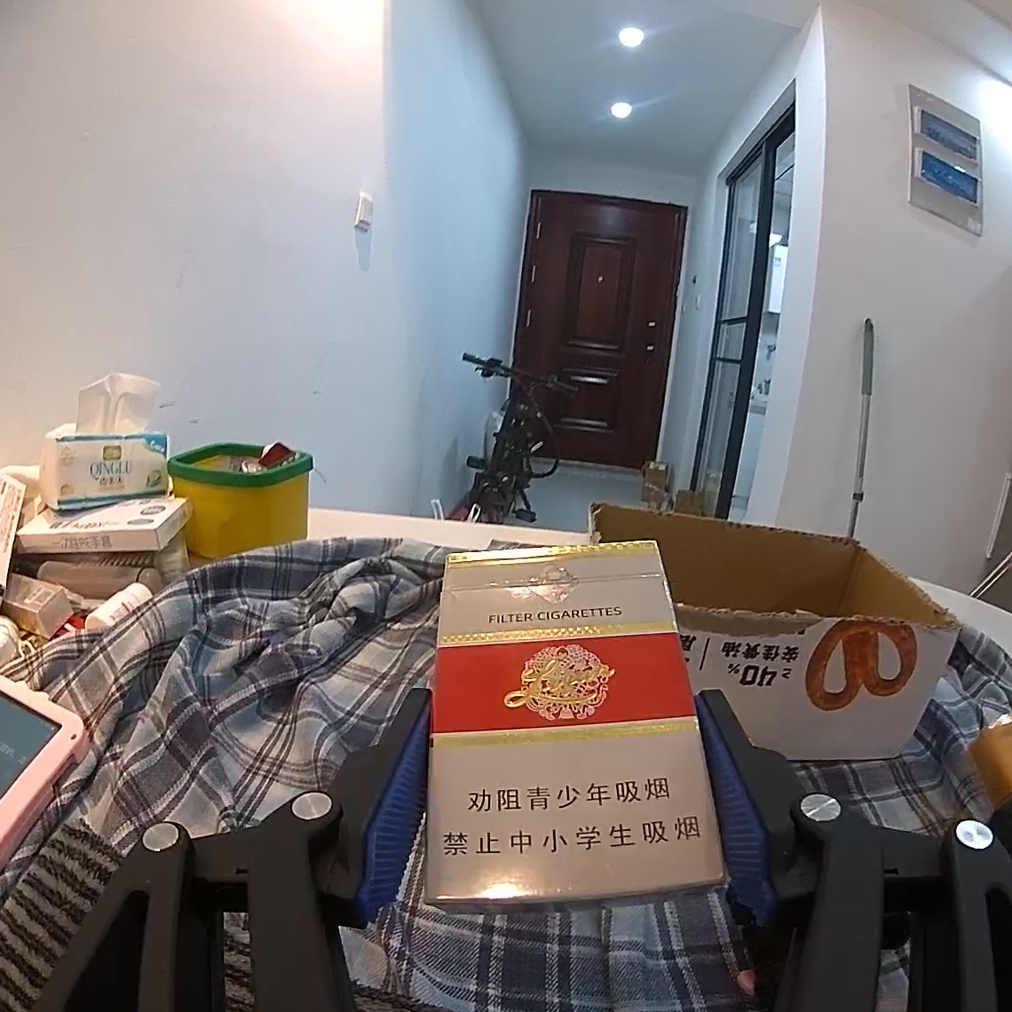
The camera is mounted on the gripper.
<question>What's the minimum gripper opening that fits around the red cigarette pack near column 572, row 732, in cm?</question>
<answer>5.4 centimeters</answer>
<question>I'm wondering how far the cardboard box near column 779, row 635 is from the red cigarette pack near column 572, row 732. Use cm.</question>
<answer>17.8 centimeters</answer>
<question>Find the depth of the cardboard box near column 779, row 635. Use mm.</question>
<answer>The camera is 249 millimeters from the cardboard box near column 779, row 635.</answer>
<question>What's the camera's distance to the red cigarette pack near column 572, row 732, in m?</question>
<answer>0.104 meters from the camera.</answer>
